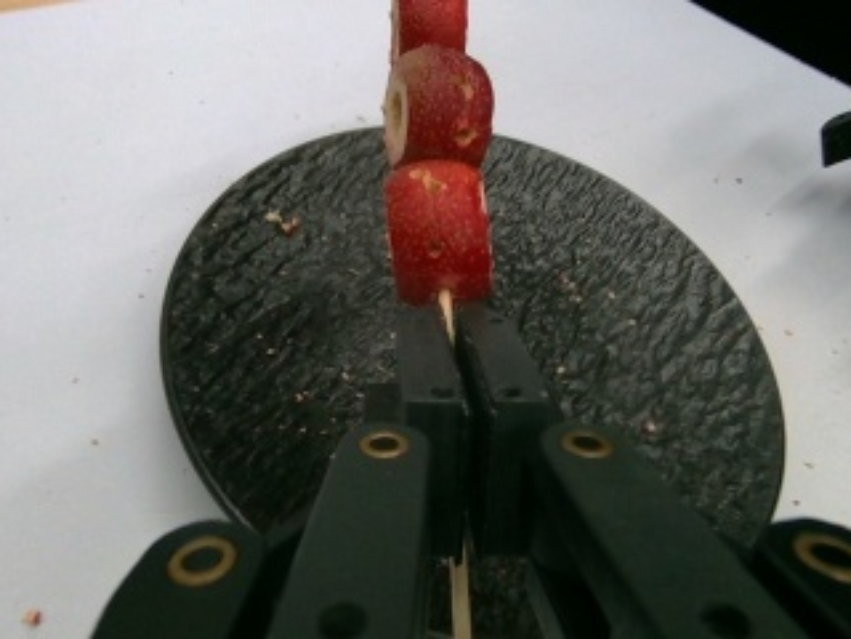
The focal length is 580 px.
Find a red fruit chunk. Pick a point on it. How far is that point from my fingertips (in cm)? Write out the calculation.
Where the fingertips would meet: pixel (441, 352), depth ≈ 11.2 cm
Red fruit chunk: pixel (432, 190), depth ≈ 10.9 cm
Forward = object depth − fingertip depth = 10.9 − 11.2 = -0.3 cm
Right of the fingertips ≈ -0.2 cm
Down from the fingertips ≈ -3.1 cm
Distance = √(forward² + right² + down²) = √((-0.3)² + (-0.2)² + (-3.1)²) = 3.1 cm
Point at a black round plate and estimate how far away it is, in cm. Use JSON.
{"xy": [618, 299], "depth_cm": 22.5}
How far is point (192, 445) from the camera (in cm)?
15.1
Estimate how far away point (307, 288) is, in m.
0.20
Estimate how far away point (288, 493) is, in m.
0.15
